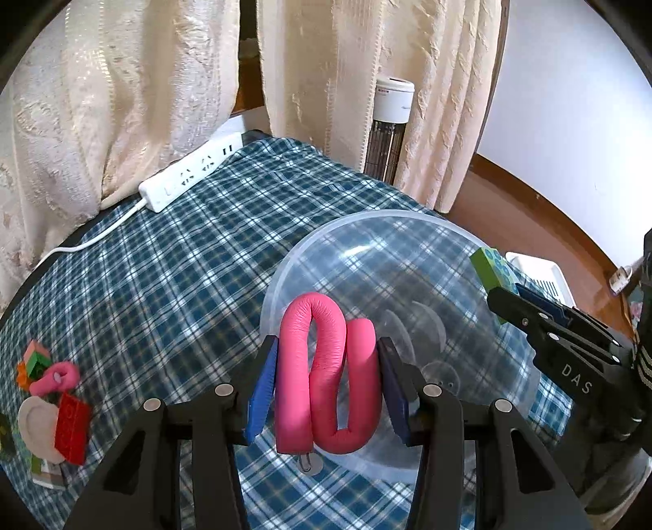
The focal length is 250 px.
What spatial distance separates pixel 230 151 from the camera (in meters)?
0.352

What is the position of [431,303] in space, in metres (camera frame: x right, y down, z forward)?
(0.093, 0.025, 0.210)

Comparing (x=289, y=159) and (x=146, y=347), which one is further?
(x=289, y=159)

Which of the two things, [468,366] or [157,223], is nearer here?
[468,366]

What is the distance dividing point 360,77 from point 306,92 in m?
0.116

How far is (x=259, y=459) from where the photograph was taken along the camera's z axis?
13.1 centimetres

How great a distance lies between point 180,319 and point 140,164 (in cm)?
26.6

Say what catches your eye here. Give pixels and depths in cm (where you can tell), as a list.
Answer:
- pale disc (35,420)
- pink curl (55,377)
- green block (487,267): 16.0 cm
- folded pink foam tube (324,375): 10.0 cm
- white power strip (192,175): 30.9 cm
- clear plastic bowl (367,253)

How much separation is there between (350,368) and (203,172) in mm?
356

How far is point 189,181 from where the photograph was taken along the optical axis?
0.309 meters

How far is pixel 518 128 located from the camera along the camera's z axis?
1.437m

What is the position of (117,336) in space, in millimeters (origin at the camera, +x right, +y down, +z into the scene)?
(-202, 59, 175)

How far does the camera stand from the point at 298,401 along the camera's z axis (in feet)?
0.300

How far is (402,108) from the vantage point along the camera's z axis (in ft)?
1.452

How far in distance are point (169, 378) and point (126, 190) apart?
0.966 ft

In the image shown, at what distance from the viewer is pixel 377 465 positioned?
10.6 cm

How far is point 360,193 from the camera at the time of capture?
0.996 ft

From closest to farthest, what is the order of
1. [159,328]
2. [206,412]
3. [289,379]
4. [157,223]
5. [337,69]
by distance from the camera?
1. [206,412]
2. [289,379]
3. [159,328]
4. [157,223]
5. [337,69]
